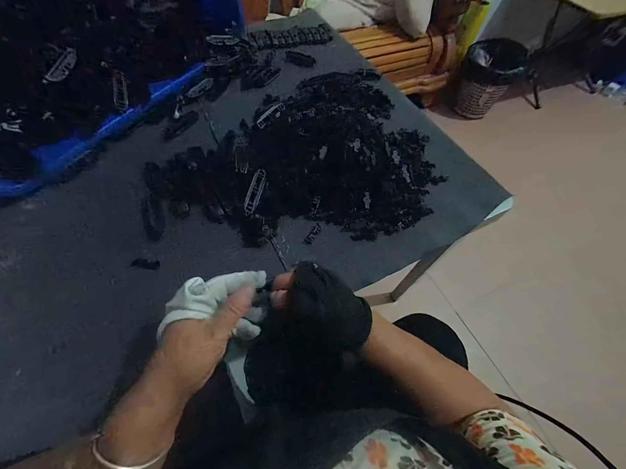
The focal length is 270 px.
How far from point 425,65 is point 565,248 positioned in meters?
1.137

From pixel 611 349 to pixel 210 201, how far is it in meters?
0.736

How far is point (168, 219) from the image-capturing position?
0.416 meters

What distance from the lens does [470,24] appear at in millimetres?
1349

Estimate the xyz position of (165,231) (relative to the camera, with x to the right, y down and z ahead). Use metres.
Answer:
(-0.221, -0.005, 0.408)

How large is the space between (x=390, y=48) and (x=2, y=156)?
1417mm

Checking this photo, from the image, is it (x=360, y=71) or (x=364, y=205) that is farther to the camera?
(x=360, y=71)

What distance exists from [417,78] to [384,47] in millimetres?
216

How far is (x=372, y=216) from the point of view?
1.407ft

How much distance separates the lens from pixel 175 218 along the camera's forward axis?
0.417 metres

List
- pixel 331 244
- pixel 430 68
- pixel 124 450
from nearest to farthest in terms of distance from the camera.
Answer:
1. pixel 124 450
2. pixel 331 244
3. pixel 430 68

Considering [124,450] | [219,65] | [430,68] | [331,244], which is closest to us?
[124,450]

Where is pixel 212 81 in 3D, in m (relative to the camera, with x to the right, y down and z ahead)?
(-0.216, -0.331, 0.589)

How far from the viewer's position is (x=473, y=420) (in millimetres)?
300

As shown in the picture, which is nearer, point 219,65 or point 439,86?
point 219,65

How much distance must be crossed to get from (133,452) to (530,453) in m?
0.338

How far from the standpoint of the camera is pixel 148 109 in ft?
1.682

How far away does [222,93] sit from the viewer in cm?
59.1

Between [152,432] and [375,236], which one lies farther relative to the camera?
[375,236]

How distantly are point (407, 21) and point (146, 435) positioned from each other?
5.352 ft

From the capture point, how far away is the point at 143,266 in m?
0.386

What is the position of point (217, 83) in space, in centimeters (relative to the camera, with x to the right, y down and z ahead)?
(-20.8, -32.7, 59.2)

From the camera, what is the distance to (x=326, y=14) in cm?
129.8
